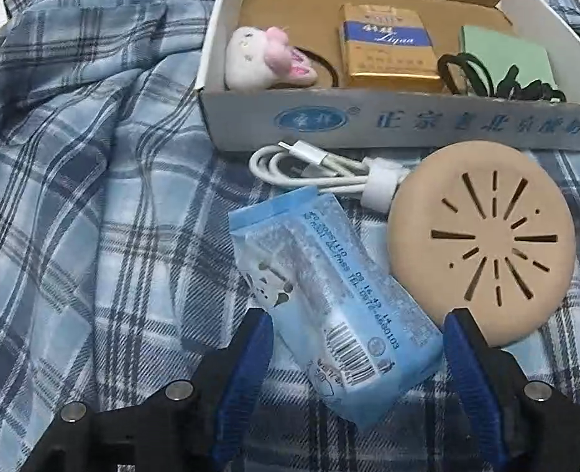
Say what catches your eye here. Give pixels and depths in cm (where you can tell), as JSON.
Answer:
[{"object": "box", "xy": [409, 121], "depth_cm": 16.1}, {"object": "white cable", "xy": [322, 171]}, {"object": "small plush toy", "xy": [260, 59], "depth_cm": 18.1}, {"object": "gold packet", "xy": [387, 47], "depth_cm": 19.3}, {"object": "beige slotted disc", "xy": [483, 240], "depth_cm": 13.0}, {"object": "light blue tissue pack", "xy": [334, 314], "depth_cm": 11.5}]

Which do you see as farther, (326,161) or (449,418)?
(326,161)

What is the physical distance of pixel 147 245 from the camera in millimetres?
166

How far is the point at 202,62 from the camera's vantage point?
0.15 metres

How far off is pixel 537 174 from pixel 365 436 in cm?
12.2

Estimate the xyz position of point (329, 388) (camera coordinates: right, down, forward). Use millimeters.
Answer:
(11, 48, 112)

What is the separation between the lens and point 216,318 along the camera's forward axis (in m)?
0.14

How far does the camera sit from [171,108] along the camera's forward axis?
208mm

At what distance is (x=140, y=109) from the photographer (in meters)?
0.20

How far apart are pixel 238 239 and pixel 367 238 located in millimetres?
57

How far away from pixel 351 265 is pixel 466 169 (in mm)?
59

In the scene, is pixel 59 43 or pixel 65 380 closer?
pixel 65 380

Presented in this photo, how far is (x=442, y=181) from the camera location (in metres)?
0.13

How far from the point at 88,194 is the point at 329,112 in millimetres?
120

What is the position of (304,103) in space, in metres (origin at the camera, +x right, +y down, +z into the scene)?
(0.005, -0.054, 0.151)

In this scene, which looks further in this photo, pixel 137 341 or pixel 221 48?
pixel 221 48

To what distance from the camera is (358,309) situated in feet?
0.38

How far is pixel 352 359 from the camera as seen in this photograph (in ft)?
0.36
